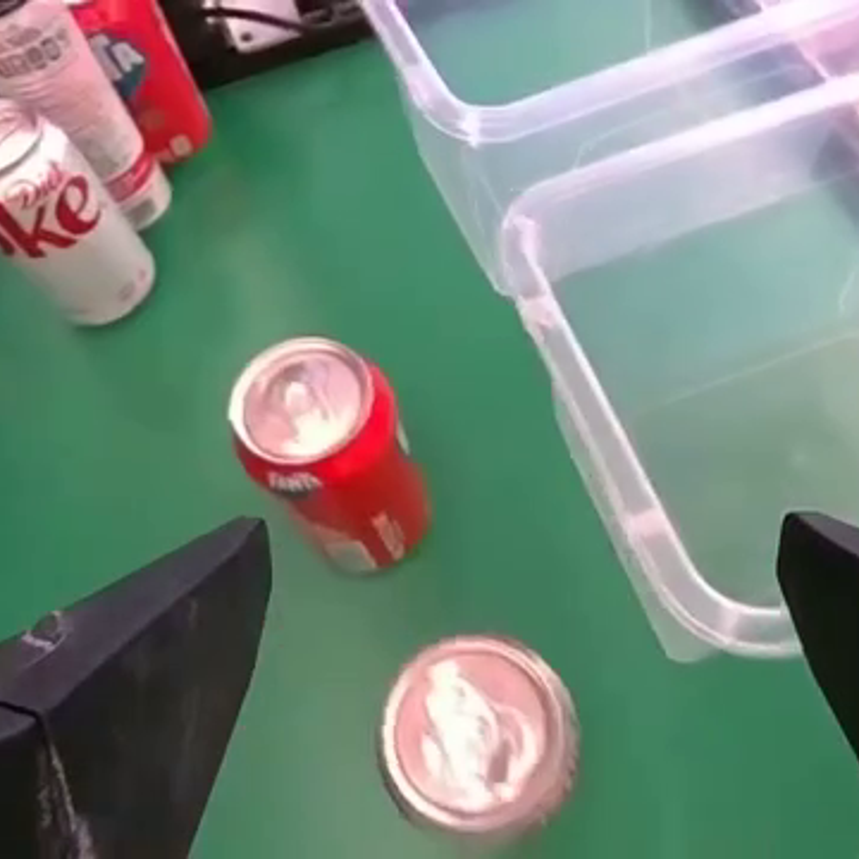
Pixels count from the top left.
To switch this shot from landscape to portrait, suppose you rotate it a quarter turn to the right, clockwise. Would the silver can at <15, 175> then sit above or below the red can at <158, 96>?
Above.
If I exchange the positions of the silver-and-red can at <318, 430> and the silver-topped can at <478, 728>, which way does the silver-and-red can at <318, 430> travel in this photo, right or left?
Right.
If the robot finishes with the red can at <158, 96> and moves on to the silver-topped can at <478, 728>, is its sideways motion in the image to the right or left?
Right.
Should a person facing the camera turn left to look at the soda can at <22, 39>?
No.
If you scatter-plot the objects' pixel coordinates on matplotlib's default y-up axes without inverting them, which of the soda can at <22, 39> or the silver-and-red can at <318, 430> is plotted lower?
The soda can.
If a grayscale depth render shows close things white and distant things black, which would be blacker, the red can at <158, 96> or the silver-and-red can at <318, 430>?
The red can.
